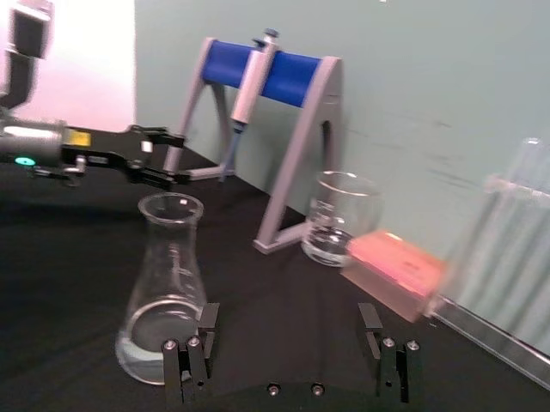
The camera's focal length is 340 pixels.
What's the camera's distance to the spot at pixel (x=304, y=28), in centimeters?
55.9 cm

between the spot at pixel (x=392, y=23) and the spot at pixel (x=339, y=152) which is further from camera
the spot at pixel (x=339, y=152)

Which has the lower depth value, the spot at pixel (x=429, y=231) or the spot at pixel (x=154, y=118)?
the spot at pixel (x=429, y=231)

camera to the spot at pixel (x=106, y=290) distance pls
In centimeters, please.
36.5 cm

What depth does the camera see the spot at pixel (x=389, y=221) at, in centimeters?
51.1 cm

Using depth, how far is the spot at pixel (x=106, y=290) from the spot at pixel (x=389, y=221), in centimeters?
39.2 cm

